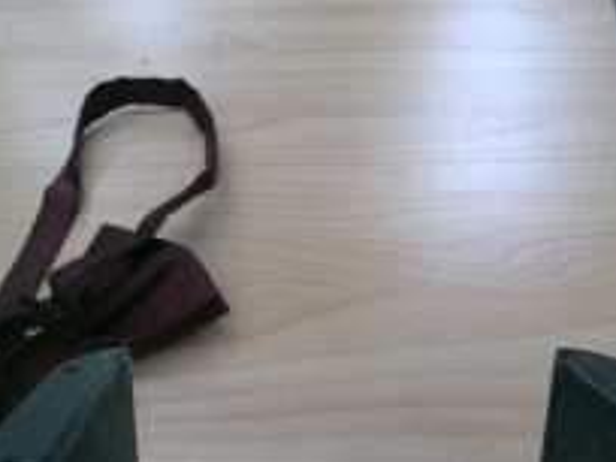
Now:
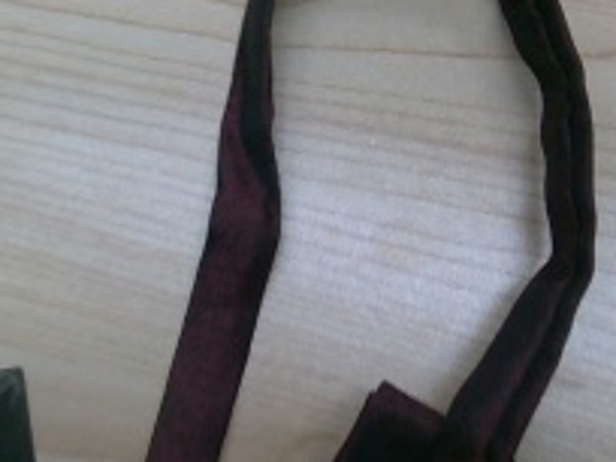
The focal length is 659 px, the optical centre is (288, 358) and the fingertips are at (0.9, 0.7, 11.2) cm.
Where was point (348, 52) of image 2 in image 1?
[126, 144]
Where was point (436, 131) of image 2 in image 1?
[161, 161]
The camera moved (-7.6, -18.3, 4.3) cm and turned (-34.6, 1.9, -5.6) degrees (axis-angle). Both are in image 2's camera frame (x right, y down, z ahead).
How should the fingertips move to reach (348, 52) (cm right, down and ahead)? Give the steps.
Same point in image 1: (126, 144)
Lens distortion: small
Corrected for the turn = (126, 144) rotated by (34.6, -1.9, 5.6) degrees = (62, -544)
Disparity in y = -544 - 52 = -596 px
Pixels from centre = -544 - 358 = -902 px
Depth = (focal length * move down - pixels from centre * move ahead) / disparity = (659 * (-18.3) - (-902) * 4.3) / (-596) = (-12059.7 - (-3878.6)) / (-596) = -8181.1 / (-596) = 13.7 cm
Right of the camera = (x - centre x) * depth / focal length = (348 - 288) * 13.7 / 659 = 1.2 cm
Down from the camera = (y - centre y) * depth / focal length = (52 - 358) * 13.7 / 659 = -6.4 cm
Offset = (right, down, depth) - fingertips = (1.2, -6.4, 13.7) - (0.9, 0.7, 11.2) = (0.3, -7.1, 2.5) cm
Between the fingers? no
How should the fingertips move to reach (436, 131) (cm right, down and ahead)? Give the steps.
Same point in image 1: (161, 161)
Lens distortion: small
Corrected for the turn = (161, 161) rotated by (34.6, -1.9, 5.6) degrees = (120, -492)
Disparity in y = -492 - 131 = -623 px
Pixels from centre = -492 - 358 = -850 px
Depth = (focal length * move down - pixels from centre * move ahead) / disparity = (659 * (-18.3) - (-850) * 4.3) / (-623) = (-12059.7 - (-3655)) / (-623) = -8404.7 / (-623) = 13.5 cm
Right of the camera = (x - centre x) * depth / focal length = (436 - 288) * 13.5 / 659 = 3.0 cm
Down from the camera = (y - centre y) * depth / focal length = (131 - 358) * 13.5 / 659 = -4.7 cm
Offset = (right, down, depth) - fingertips = (3.0, -4.7, 13.5) - (0.9, 0.7, 11.2) = (2.1, -5.4, 2.3) cm
Between the fingers? no
